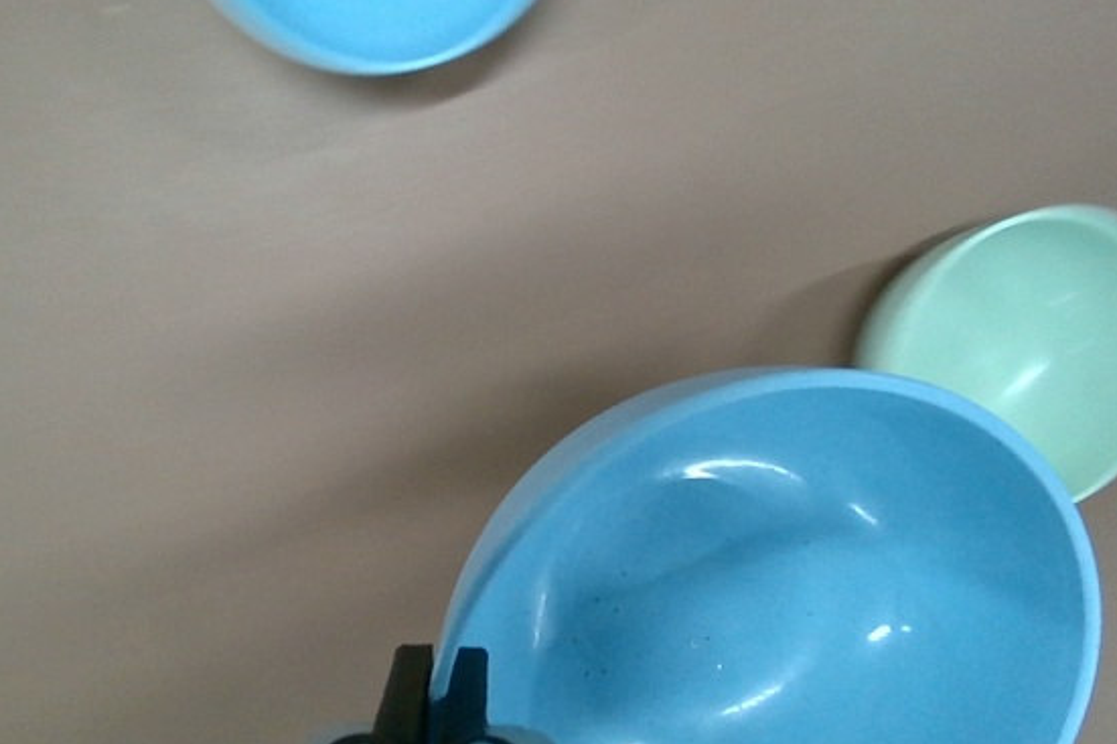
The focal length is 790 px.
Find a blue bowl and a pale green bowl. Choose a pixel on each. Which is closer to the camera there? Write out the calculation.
Blue bowl: pixel (803, 590), depth ≈ 19.2 cm
Pale green bowl: pixel (1012, 317), depth ≈ 35.9 cm
Comparison: 19.2 < 35.9
Closer to the camera: blue bowl
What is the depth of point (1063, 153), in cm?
36.0
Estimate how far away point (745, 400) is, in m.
0.172
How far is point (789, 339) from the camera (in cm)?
36.8
